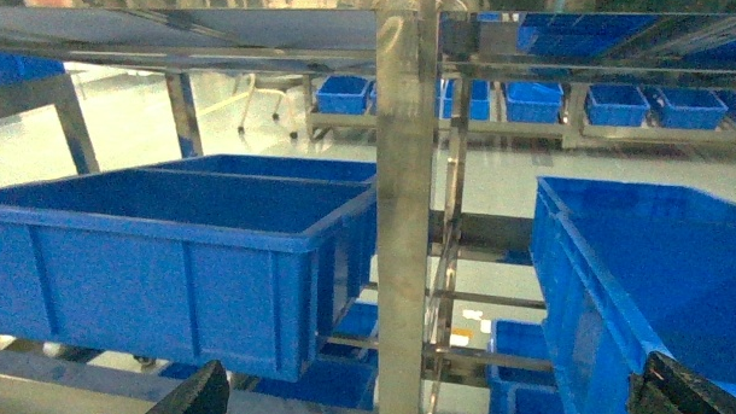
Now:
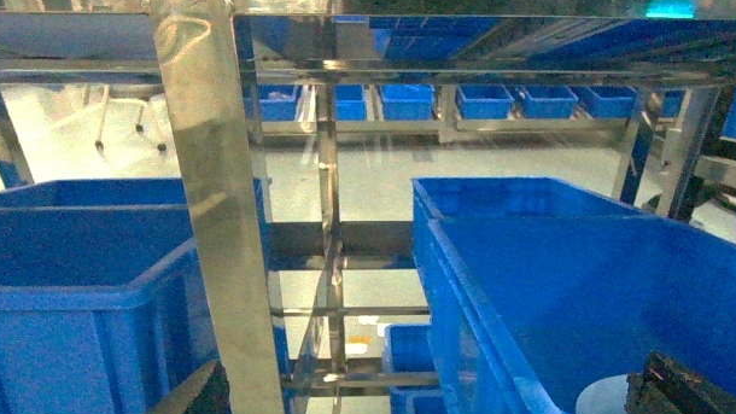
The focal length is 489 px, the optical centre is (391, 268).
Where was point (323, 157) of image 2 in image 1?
[452, 152]
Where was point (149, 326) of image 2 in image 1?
[308, 273]
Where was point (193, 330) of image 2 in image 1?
[336, 285]
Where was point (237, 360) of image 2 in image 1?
[390, 300]
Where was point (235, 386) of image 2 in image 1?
[385, 324]
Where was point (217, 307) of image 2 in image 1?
[385, 251]
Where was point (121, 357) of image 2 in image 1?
[285, 295]
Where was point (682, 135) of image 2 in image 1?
out of view
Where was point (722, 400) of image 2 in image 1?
on the gripper
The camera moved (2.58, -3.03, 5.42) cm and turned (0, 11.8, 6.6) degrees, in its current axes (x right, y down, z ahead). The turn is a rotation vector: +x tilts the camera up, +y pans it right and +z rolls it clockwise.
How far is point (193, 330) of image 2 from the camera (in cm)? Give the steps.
In image 1: (336, 285)
Lens distortion: small
Without the rotation = (336, 285) rotated by (0, -11.8, -6.6) degrees = (233, 298)
Parallax in x = 233 - 193 = 40 px
Pixels from centre = 233 - 391 = -158 px
Depth = (focal length · move right - pixels from centre · move ahead) / parallax = (489 · 2.58 - (-158) · 5.42) / 40 = (1261.62 - (-856.36)) / 40 = 2117.98 / 40 = 52.9 cm
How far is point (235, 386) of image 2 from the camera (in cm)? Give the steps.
In image 1: (385, 324)
Lens distortion: small
Without the rotation = (385, 324) rotated by (0, -11.8, -6.6) degrees = (290, 332)
Parallax in x = 290 - 235 = 55 px
Pixels from centre = 290 - 391 = -101 px
Depth = (focal length · move right - pixels from centre · move ahead) / parallax = (489 · 2.58 - (-101) · 5.42) / 55 = (1261.62 - (-547.42)) / 55 = 1809.04 / 55 = 32.9 cm
